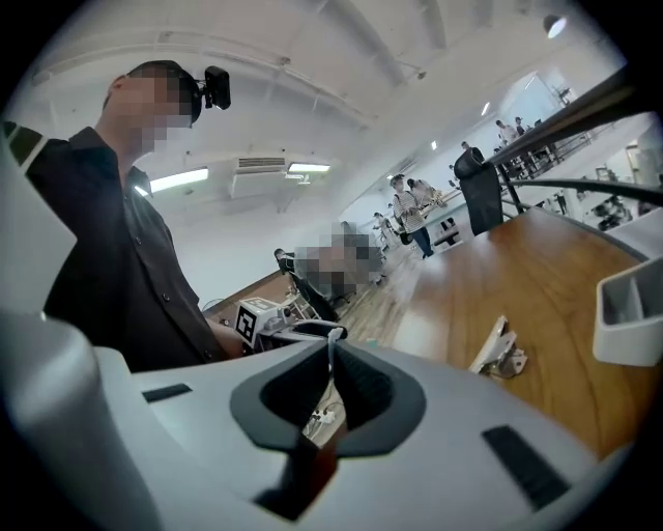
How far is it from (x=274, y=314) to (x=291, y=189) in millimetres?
4181

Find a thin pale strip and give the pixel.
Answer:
(332,347)

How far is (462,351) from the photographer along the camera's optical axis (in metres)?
0.215

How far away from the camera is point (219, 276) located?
2605mm

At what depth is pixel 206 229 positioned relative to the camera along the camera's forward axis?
2.721 metres

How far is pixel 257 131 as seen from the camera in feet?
6.492

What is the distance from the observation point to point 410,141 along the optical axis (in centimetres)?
283.0

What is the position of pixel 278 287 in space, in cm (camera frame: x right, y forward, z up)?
(-114.2, 324.0, -58.1)

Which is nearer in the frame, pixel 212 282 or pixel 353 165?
pixel 212 282

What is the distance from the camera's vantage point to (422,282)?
0.569 metres

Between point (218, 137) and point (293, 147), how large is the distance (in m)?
1.573

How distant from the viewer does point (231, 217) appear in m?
3.129

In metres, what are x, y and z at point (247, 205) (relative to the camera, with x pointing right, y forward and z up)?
(-2.057, 3.435, 1.350)

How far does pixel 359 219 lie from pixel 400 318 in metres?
4.097

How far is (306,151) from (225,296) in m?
3.513

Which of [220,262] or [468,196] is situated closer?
[468,196]

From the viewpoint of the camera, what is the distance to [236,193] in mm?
2247

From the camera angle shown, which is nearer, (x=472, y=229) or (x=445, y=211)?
(x=472, y=229)
